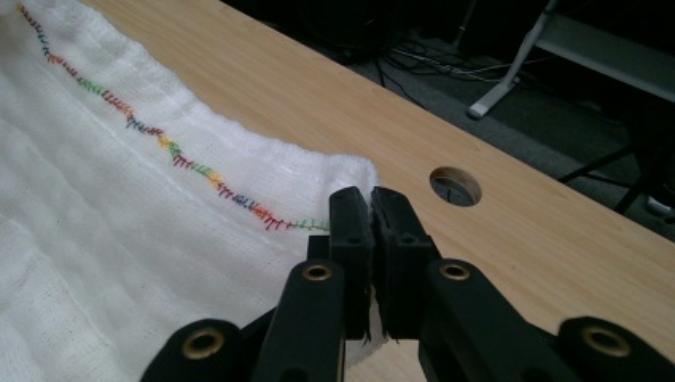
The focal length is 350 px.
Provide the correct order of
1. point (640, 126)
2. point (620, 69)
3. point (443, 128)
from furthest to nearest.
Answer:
1. point (620, 69)
2. point (640, 126)
3. point (443, 128)

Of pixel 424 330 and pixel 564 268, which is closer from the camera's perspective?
pixel 424 330

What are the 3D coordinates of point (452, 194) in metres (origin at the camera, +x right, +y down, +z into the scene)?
(0.111, 0.004, 0.331)

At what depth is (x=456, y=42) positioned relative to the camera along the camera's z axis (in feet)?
6.58

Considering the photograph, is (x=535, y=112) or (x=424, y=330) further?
(x=535, y=112)

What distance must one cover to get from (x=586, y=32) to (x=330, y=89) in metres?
1.78

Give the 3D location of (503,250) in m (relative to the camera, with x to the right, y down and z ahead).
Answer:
(0.136, 0.049, 0.280)

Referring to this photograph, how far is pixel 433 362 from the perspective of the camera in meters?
0.07

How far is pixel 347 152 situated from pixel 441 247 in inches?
4.82

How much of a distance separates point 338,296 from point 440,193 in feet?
0.91

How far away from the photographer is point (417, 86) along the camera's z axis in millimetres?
1694

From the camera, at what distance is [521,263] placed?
0.27 m

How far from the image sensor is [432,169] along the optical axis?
33.0 cm

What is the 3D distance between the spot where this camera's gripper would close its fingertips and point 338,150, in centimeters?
22.1

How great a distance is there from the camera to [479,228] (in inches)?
11.47

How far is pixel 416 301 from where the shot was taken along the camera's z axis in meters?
0.07

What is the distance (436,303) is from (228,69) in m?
0.39

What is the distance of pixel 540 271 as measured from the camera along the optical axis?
10.68 inches

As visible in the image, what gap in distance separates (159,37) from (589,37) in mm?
1872

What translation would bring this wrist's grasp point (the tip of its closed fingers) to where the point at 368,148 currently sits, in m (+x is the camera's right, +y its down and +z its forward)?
(0.022, -0.047, 0.225)

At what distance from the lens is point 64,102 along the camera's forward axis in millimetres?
169

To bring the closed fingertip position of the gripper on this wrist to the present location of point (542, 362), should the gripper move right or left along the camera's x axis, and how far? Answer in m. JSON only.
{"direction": "right", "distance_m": 0.019}

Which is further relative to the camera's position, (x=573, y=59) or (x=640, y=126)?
(x=573, y=59)

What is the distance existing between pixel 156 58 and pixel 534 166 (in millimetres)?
1455

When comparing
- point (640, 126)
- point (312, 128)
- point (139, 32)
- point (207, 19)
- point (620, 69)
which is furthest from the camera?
point (620, 69)

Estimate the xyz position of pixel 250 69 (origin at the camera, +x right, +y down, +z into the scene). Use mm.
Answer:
(-99, -140, 397)

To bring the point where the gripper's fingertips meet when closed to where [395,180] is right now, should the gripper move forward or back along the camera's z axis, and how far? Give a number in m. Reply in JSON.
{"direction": "forward", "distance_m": 0.202}
